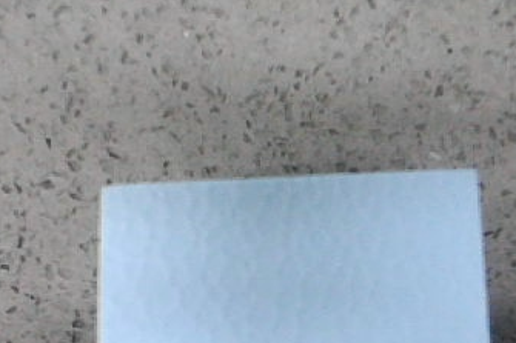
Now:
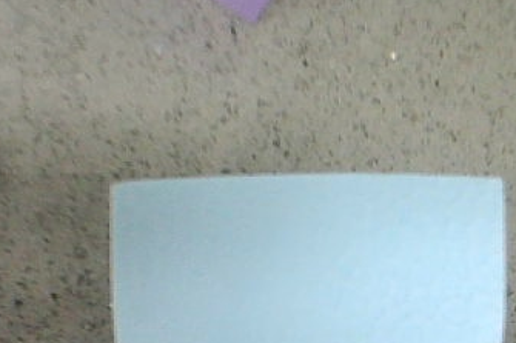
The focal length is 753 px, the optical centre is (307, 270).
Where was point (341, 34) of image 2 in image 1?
out of view
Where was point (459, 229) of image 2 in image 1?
moved
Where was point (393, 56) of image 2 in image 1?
out of view
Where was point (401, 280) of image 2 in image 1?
moved
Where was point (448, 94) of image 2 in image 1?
out of view
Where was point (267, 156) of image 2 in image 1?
out of view
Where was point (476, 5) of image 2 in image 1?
out of view
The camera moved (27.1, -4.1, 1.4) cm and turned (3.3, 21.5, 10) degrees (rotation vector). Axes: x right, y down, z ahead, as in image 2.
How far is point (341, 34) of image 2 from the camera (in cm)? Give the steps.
Same point in image 1: out of view, so can't triangulate
Depth by eye ≈ 29.7 cm
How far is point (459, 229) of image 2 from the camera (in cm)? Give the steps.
Same point in image 1: it moved, so can't triangulate
Depth by eye ≈ 10.8 cm
